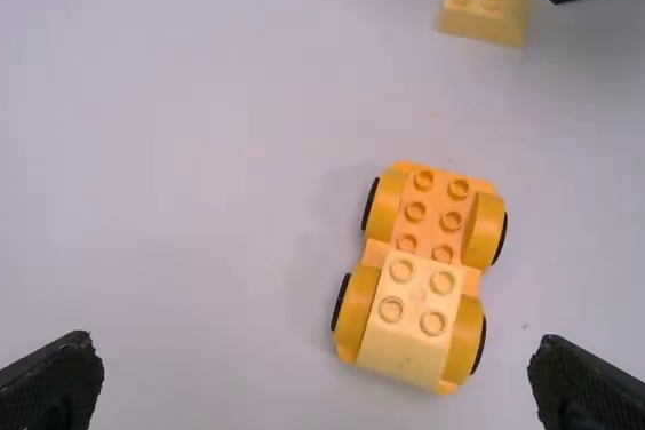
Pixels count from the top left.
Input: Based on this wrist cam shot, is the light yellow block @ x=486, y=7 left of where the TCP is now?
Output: no
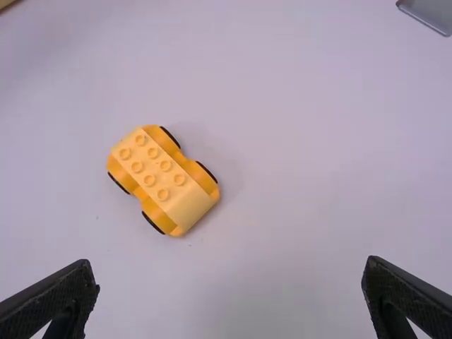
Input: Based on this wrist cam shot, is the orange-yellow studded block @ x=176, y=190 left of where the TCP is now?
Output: yes
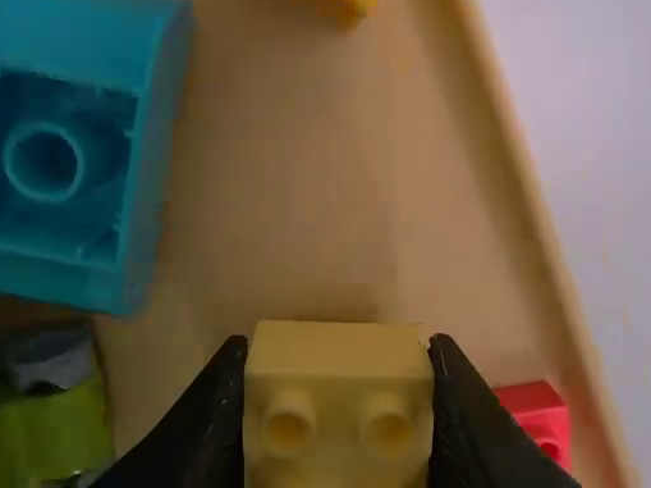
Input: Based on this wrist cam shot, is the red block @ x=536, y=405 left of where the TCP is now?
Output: no
